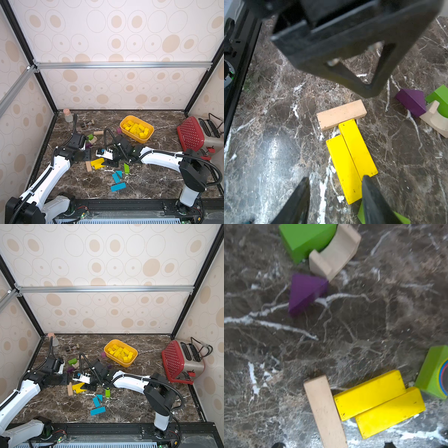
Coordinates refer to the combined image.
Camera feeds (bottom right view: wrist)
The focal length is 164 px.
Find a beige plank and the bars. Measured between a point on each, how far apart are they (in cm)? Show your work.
Beige plank: at (325, 415), depth ≈ 20.0 cm
Bars: at (369, 394), depth ≈ 20.5 cm
Offset in the image plane ≈ 5.9 cm
Depth offset = 20.5 - 20.0 = 0.5 cm
Straight-line distance = √(offset in the image plane² + depth offset²) = √(5.9² + 0.5²) = 5.9 cm
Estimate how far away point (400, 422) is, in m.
0.224
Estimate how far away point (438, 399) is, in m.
0.230
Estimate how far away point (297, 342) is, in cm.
21.1
